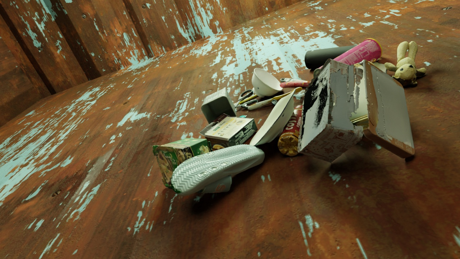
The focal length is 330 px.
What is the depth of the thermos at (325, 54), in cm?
115.0
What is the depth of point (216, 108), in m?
1.02
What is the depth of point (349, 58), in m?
0.92
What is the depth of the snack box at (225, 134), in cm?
94.9
